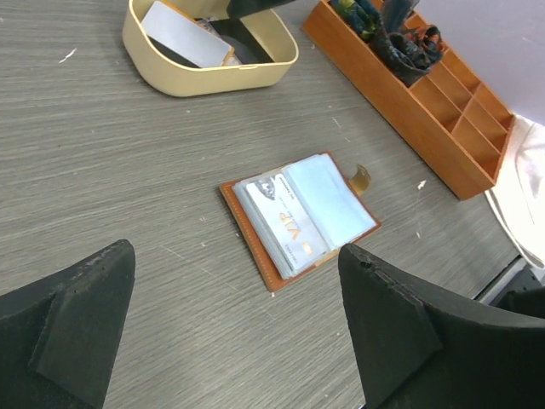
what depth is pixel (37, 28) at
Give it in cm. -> Around 30.0 centimeters.
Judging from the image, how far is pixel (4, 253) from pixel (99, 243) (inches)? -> Around 2.3 inches.
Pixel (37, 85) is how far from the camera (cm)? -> Around 27.7 centimeters.
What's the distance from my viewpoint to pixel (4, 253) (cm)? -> Around 21.6 centimeters.
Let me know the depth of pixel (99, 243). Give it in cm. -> Around 25.0 centimeters.
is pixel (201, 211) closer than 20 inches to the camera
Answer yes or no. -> Yes.
